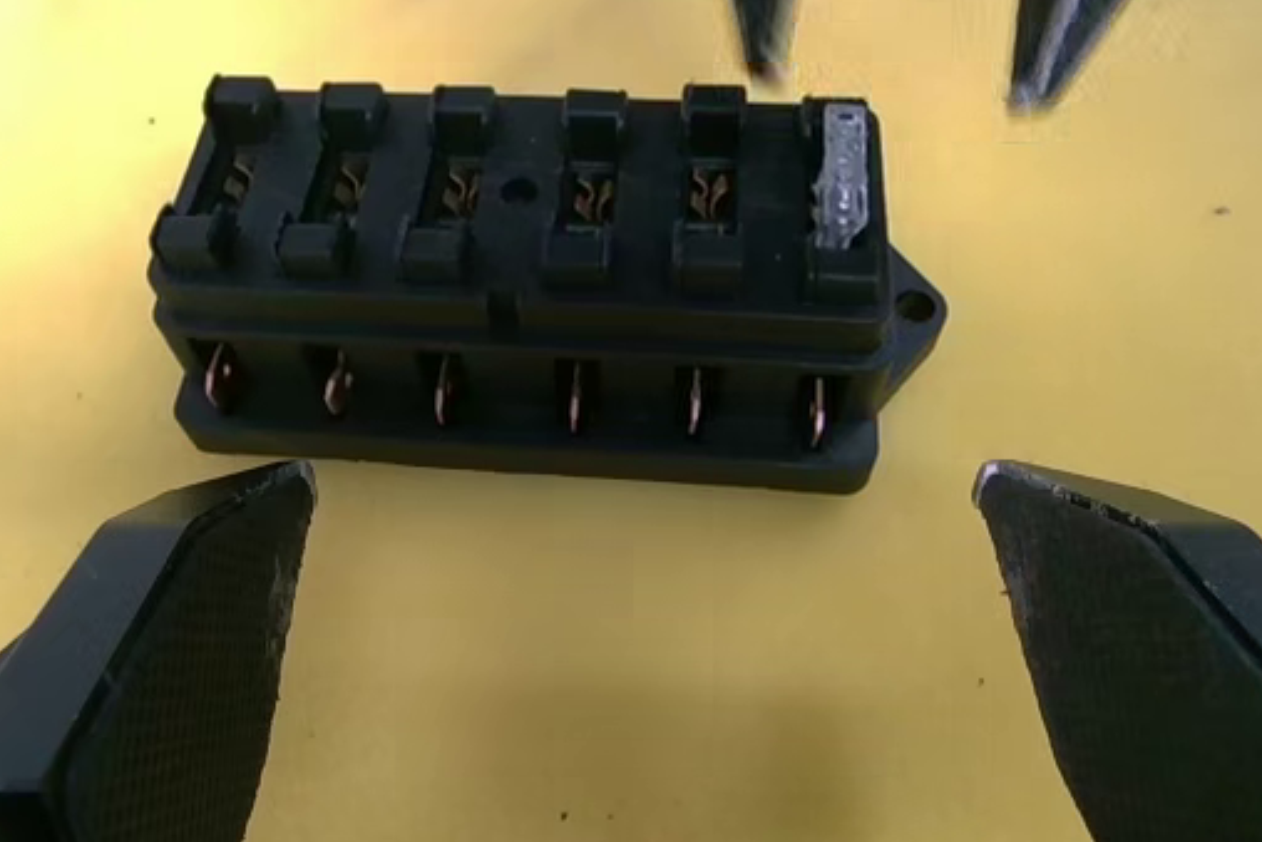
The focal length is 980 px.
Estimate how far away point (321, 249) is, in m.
0.125
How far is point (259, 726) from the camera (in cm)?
8.7
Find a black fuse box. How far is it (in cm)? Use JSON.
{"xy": [585, 281], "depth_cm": 12.3}
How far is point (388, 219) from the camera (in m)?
0.133
